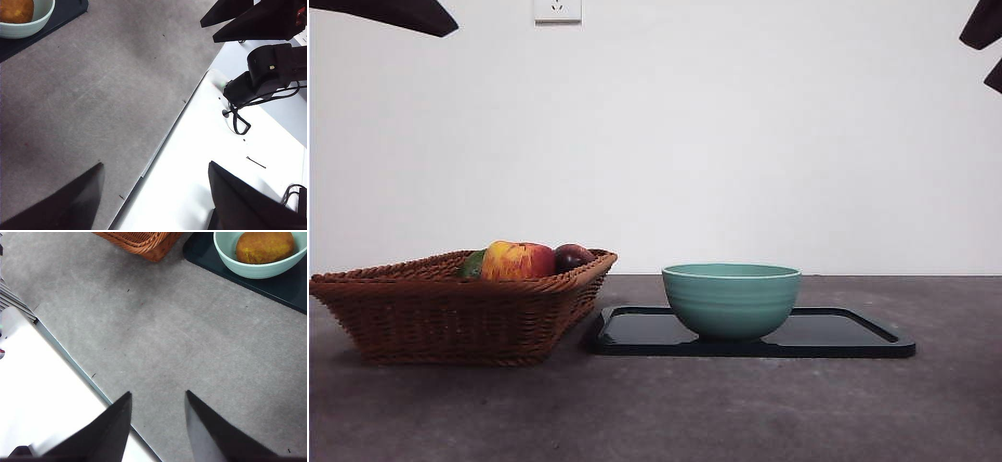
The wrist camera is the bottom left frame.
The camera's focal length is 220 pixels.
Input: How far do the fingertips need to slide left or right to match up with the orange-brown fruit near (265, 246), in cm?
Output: right 13.3 cm
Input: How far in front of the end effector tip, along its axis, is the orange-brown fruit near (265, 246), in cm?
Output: around 19.1 cm
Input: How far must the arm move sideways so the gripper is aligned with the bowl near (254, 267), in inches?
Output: right 4.4 in
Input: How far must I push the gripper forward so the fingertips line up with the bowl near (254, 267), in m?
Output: around 0.162 m
